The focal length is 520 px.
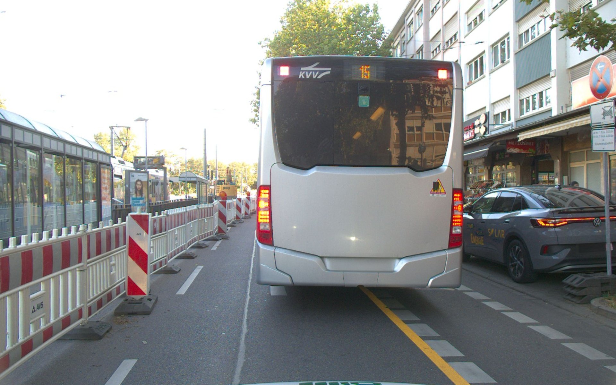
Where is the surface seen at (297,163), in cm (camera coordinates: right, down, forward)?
(-18, -29, 607)

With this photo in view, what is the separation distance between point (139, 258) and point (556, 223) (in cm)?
627

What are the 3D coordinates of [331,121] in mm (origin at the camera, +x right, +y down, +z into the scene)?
(217, -758, 6068)

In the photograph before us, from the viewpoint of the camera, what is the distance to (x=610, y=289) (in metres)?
7.27

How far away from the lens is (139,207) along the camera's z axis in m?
22.0

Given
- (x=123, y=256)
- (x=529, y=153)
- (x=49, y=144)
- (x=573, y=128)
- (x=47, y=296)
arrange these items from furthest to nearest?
(x=529, y=153) → (x=573, y=128) → (x=49, y=144) → (x=123, y=256) → (x=47, y=296)

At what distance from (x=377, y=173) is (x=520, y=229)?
4043mm

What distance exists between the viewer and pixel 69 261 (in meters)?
5.02

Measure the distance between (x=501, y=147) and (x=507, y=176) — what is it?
133 centimetres

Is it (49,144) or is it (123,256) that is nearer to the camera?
(123,256)

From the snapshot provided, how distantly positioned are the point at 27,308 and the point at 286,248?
2786 millimetres

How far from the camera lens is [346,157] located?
20.0 feet

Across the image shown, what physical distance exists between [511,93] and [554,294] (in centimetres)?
1693

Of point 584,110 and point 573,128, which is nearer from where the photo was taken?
point 584,110

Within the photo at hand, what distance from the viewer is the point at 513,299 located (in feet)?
25.2

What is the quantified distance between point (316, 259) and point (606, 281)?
4247 millimetres

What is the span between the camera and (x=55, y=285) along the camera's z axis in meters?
4.67

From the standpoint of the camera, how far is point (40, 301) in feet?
14.3

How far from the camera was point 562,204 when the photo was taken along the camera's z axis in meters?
8.38

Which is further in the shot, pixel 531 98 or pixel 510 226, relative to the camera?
pixel 531 98

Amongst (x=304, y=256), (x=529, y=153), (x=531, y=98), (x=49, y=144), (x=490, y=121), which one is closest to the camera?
(x=304, y=256)

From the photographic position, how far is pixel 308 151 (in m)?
6.03

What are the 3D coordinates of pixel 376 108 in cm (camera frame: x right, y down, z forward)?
(75, -91, 611)
